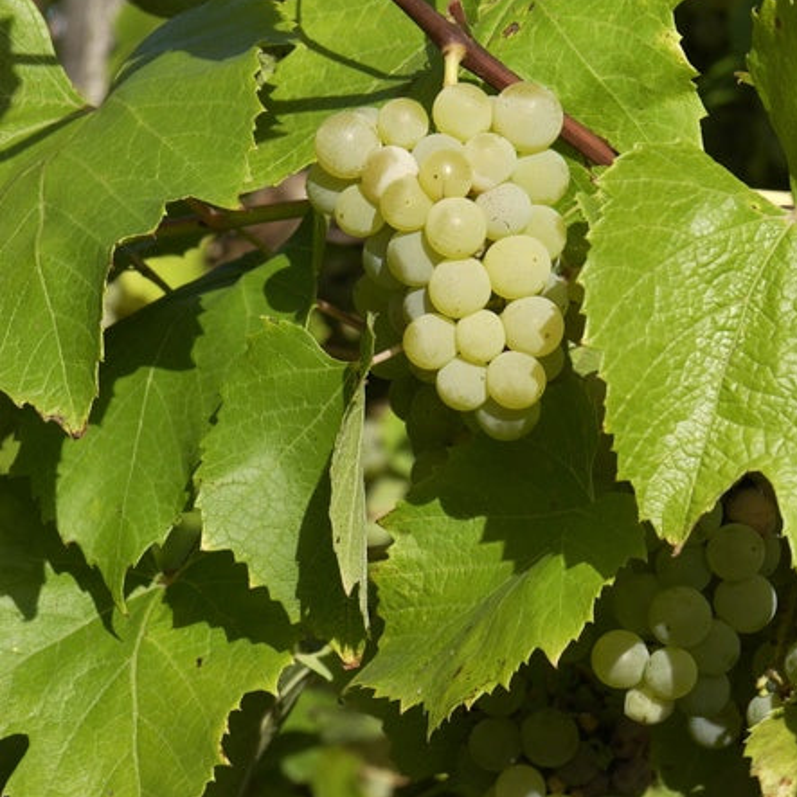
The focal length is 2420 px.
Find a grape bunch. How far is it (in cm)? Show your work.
Pixel: (457, 238)
Endpoints: (414, 101), (519, 436)
Apparent size = sqrt((519 - 414)**2 + (436 - 101)**2) = 351 px
Physical size ~ 9.1 cm
Depth = focal length * physical size / apparent size = 2420 * 9.1 / 351 = 62.7 cm
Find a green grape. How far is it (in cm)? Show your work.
Pixel: (528, 116)
Endpoints: (499, 94), (555, 139)
Apparent size = sqrt((555 - 499)**2 + (139 - 94)**2) = 72 px
Physical size ~ 1.9 cm
Depth = focal length * physical size / apparent size = 2420 * 1.9 / 72 = 63.9 cm
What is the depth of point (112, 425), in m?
0.689
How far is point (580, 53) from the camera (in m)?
0.679
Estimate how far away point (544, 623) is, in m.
0.623
